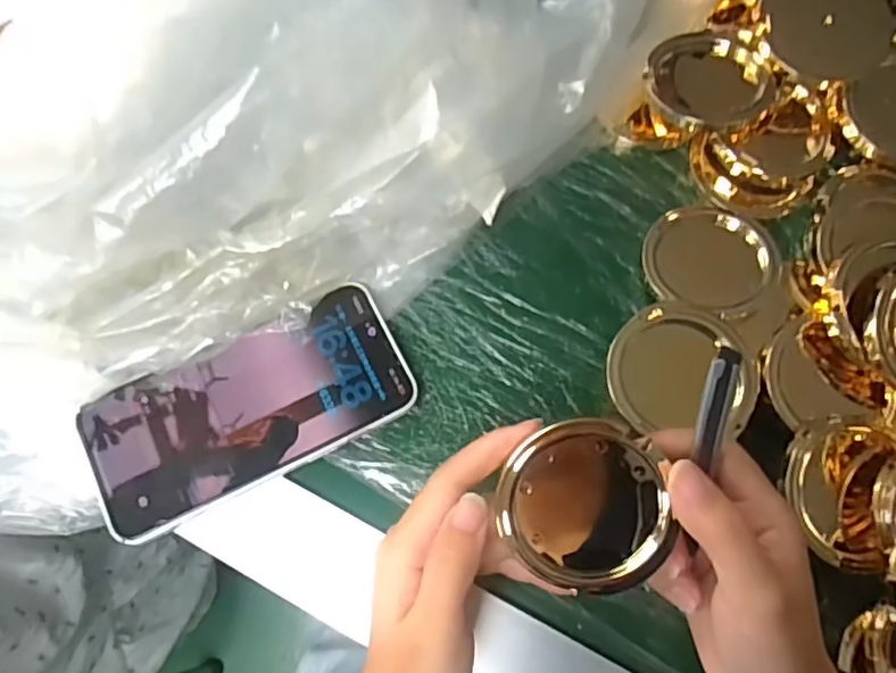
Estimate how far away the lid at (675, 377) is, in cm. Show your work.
Edge pixels: (605, 369), (758, 369)
Actual size across the view ~ 7.7 cm
Size in the image = 758 - 605 = 153 px
Focal length ~ 640 px
Distance from the camera = focal length * actual size / size in the image = 640 * 7.7 / 153 = 32.2 cm
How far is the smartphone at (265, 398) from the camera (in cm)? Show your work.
Edge pixels: (96, 483), (392, 338)
Actual size across the view ~ 16.7 cm
Size in the image = sqrt((392 - 96)**2 + (483 - 338)**2) = 330 px
Distance from the camera = focal length * actual size / size in the image = 640 * 16.7 / 330 = 32.4 cm
